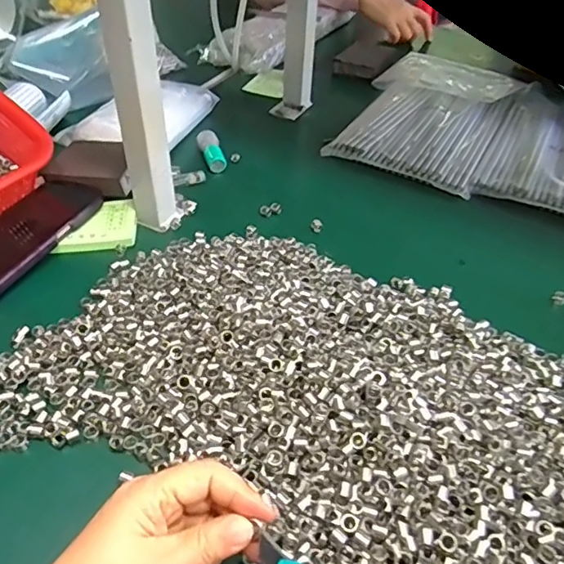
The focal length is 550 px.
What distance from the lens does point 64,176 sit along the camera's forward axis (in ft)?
1.904

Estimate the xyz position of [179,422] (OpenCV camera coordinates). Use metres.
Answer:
(-0.070, 0.096, 0.376)

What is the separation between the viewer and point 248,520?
0.270 m

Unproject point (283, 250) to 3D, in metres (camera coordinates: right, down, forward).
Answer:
(0.001, -0.030, 0.524)

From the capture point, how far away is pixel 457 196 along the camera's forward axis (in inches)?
24.81

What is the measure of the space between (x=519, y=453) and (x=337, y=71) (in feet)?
2.270

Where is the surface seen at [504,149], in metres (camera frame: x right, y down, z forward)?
(0.277, -0.164, 0.682)

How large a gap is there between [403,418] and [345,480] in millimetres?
54

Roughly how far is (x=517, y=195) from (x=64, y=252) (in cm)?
49.2

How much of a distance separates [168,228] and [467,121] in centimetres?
43.0

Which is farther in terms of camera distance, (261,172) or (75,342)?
(261,172)

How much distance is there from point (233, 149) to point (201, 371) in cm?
36.3

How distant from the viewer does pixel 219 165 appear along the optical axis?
64.6 centimetres

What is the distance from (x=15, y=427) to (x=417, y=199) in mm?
464

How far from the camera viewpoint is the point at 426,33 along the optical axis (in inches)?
39.80

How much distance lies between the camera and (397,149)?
0.675 metres

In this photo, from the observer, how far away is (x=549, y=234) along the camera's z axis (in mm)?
588

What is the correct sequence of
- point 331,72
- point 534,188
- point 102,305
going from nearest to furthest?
point 102,305, point 534,188, point 331,72

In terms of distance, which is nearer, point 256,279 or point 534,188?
point 256,279

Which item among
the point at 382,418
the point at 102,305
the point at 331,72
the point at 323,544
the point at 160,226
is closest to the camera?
the point at 323,544

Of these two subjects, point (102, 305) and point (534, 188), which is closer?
point (102, 305)

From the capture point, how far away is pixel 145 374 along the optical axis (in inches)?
16.21

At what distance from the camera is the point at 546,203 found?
2.013 feet
